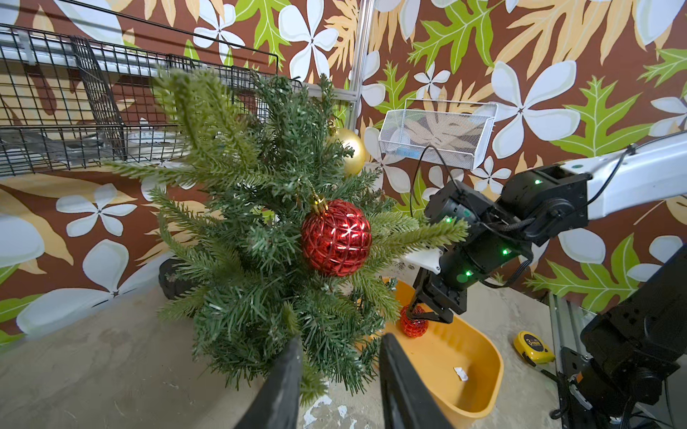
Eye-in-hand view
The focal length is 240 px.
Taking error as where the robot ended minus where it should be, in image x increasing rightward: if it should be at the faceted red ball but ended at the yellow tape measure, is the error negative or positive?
Positive
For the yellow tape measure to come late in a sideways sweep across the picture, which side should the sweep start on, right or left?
Left
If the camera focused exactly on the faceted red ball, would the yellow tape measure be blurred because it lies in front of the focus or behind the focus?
Behind the focus
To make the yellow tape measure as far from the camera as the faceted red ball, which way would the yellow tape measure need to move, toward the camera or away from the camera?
Toward the camera
